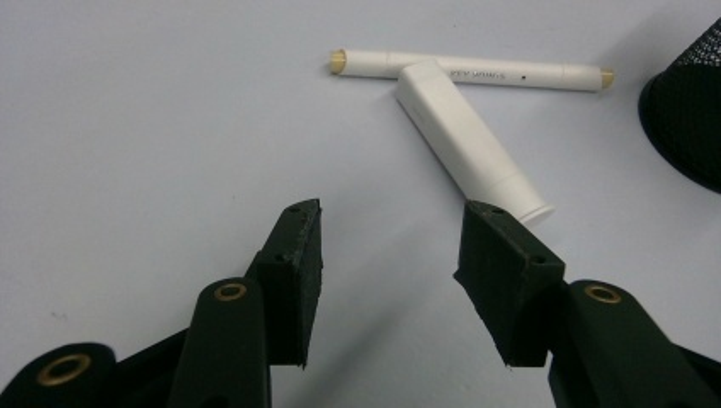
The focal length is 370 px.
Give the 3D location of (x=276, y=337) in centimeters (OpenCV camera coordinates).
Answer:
(-1.7, 2.7, 7.5)

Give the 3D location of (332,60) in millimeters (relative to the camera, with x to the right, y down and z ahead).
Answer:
(-14, -72, 185)

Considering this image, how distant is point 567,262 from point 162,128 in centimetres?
19.3

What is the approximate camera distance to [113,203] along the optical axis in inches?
6.18

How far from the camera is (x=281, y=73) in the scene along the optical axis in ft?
0.631

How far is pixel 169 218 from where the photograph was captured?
0.511 feet

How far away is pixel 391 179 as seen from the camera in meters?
0.170

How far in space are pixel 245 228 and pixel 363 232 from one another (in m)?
0.050

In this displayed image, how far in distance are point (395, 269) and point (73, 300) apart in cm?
12.5

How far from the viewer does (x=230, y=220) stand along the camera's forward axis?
15.7 centimetres

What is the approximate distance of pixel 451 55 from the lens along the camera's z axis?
20.5 cm

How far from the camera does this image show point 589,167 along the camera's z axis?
178mm

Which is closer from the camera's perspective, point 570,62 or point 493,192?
point 493,192

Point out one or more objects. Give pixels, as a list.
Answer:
- black mesh cup (689, 111)

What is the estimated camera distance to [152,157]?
0.167 meters

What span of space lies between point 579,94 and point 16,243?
0.271m

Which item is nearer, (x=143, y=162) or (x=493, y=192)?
(x=493, y=192)

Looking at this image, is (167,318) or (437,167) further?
(437,167)
